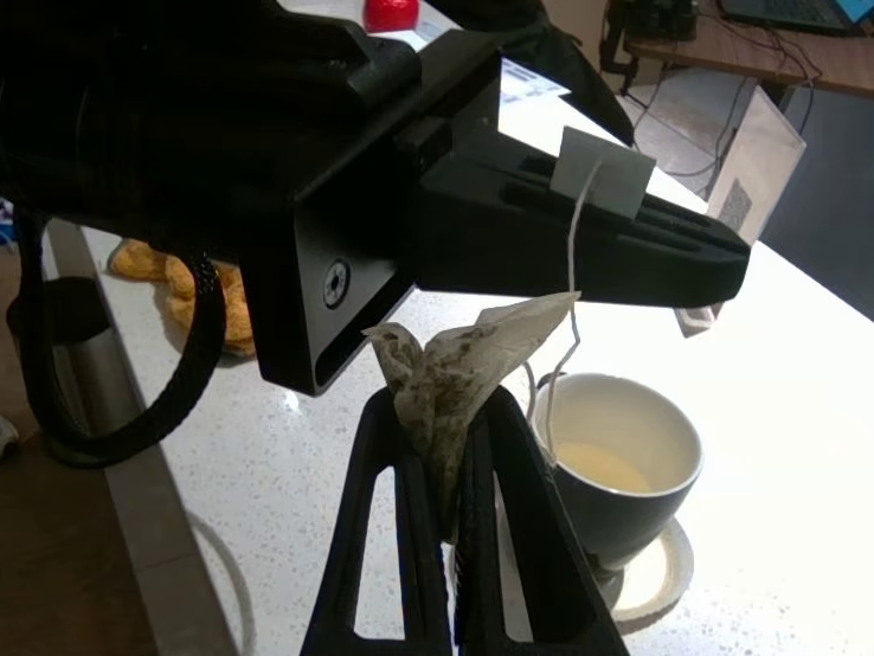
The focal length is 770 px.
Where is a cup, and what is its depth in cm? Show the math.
Location: (624, 451)
Edge pixels: (592, 374), (657, 536)
Size in the image = sqrt((657 - 592)^2 + (536 - 374)^2) = 175 px
Physical size ≈ 9.4 cm
Distance from the camera = focal length * physical size / size in the image = 770 * 9.4 / 175 = 41.4 cm
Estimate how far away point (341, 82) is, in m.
0.171
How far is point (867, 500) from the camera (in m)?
0.501
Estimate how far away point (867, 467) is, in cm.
52.3
